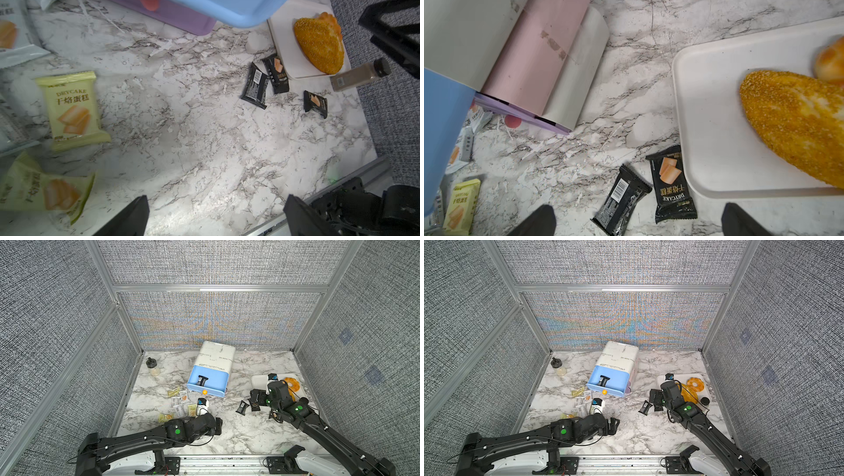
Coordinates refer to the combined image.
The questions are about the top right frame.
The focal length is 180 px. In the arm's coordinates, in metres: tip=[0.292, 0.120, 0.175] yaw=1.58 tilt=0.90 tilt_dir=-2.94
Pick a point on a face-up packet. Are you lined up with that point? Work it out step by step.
Face-up packet: at (673, 189)
Where the gripper would land if lowered vertically: (665, 206)
Gap right in the image ≈ 0.011 m
Gap up in the image ≈ 0.021 m
Image right, in the arm's axes = (cos(yaw), sin(yaw)) = (cos(1.58), sin(1.58)) = (-0.009, 1.000)
Image up, in the arm's axes = (-sin(yaw), cos(yaw)) = (-1.000, -0.009)
Move = gap right · image right + gap up · image up = 0.011 · (-0.009, 1.000) + 0.021 · (-1.000, -0.009) = (-0.021, 0.011) m
Target = tip + move = (0.292, 0.120) + (-0.021, 0.011) = (0.271, 0.131) m
Length of the move = √((-0.021)² + 0.011²) = 0.024 m
Lined up (within 0.02 m)? 0.024 ≥ 0.02, so no
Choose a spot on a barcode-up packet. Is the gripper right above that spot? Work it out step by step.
Barcode-up packet: at (621, 206)
Where the gripper would land if lowered vertically: (665, 206)
Gap right in the image ≈ -0.060 m
Gap up in the image ≈ 0.001 m
Image right, in the arm's axes = (cos(yaw), sin(yaw)) = (cos(1.58), sin(1.58)) = (-0.009, 1.000)
Image up, in the arm's axes = (-sin(yaw), cos(yaw)) = (-1.000, -0.009)
Move = gap right · image right + gap up · image up = -0.060 · (-0.009, 1.000) + 0.001 · (-1.000, -0.009) = (0.000, -0.060) m
Target = tip + move = (0.292, 0.120) + (0.000, -0.060) = (0.292, 0.060) m
Length of the move = √(0.000² + (-0.060)²) = 0.060 m
Lined up (within 0.02 m)? 0.060 ≥ 0.02, so no
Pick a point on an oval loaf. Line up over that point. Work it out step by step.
Oval loaf: at (818, 132)
Where the gripper would land if lowered vertically: (665, 206)
Gap right in the image ≈ 0.160 m
Gap up in the image ≈ 0.067 m
Image right, in the arm's axes = (cos(yaw), sin(yaw)) = (cos(1.58), sin(1.58)) = (-0.009, 1.000)
Image up, in the arm's axes = (-sin(yaw), cos(yaw)) = (-1.000, -0.009)
Move = gap right · image right + gap up · image up = 0.160 · (-0.009, 1.000) + 0.067 · (-1.000, -0.009) = (-0.068, 0.159) m
Target = tip + move = (0.292, 0.120) + (-0.068, 0.159) = (0.224, 0.279) m
Length of the move = √((-0.068)² + 0.159²) = 0.173 m
Lined up already (within 0.02 m)? 0.173 ≥ 0.02, so no
